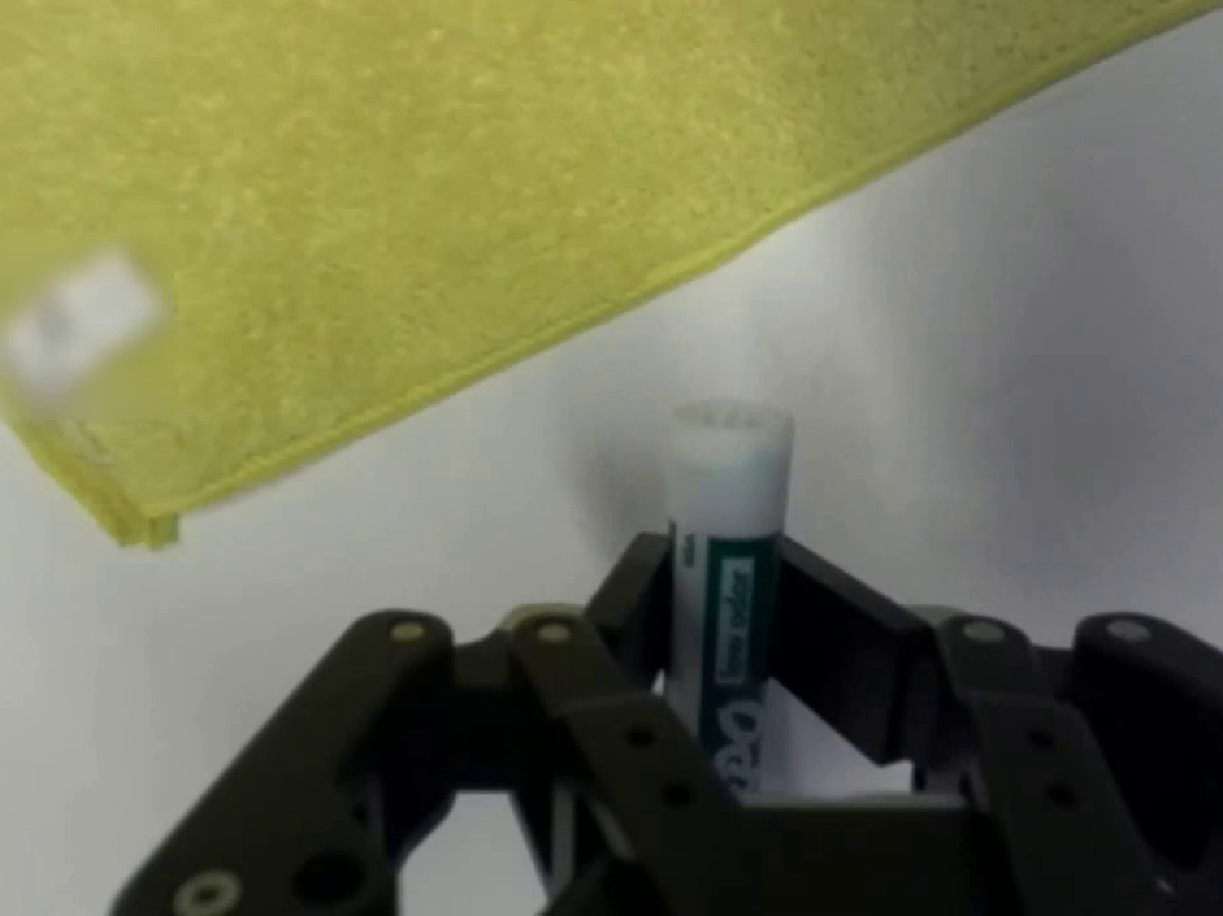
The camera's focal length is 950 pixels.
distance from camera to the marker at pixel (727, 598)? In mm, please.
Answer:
152 mm
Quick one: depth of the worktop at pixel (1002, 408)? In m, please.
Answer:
0.214 m
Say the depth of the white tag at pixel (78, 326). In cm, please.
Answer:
19.9 cm
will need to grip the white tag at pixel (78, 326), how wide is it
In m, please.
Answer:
0.022 m
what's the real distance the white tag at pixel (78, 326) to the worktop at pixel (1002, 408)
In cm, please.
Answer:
20.1 cm
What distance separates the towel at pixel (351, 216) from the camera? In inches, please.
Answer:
7.7 in
